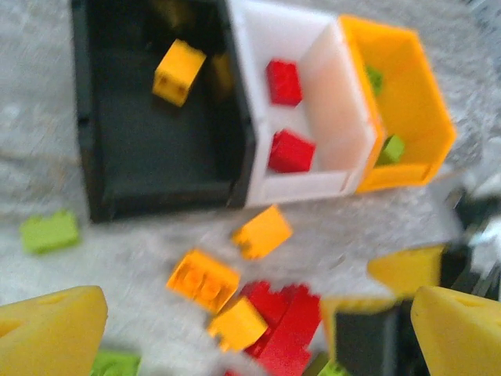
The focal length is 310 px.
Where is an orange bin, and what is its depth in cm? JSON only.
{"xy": [427, 109], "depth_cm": 35.3}
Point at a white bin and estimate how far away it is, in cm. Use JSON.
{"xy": [338, 86], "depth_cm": 30.8}
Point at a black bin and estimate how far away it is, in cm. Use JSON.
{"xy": [86, 117], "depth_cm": 18.9}
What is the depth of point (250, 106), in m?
0.24
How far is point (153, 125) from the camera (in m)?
0.28
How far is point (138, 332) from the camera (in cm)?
23.4
